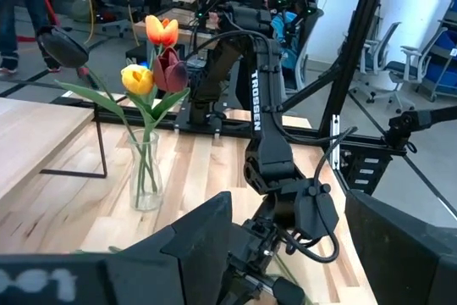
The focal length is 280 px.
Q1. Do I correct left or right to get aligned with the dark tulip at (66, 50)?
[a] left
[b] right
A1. [a]

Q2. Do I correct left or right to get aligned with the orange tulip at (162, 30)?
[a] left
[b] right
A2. [a]

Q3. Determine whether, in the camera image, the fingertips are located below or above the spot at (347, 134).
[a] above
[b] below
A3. [b]

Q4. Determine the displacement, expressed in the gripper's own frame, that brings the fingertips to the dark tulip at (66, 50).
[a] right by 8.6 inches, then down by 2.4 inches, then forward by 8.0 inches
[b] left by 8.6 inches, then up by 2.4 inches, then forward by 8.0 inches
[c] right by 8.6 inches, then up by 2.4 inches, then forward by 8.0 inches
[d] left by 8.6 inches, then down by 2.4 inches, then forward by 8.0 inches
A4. [b]

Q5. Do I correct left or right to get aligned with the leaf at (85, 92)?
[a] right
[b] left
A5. [b]

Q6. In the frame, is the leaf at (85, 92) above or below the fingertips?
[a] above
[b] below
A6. [a]

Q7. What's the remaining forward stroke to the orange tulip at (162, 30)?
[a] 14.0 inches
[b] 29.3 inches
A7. [a]

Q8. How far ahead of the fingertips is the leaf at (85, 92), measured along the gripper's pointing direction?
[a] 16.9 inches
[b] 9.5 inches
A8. [b]

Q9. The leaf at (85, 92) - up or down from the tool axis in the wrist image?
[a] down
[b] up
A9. [b]

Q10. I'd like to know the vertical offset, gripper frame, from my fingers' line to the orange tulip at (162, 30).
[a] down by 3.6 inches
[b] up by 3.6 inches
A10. [b]

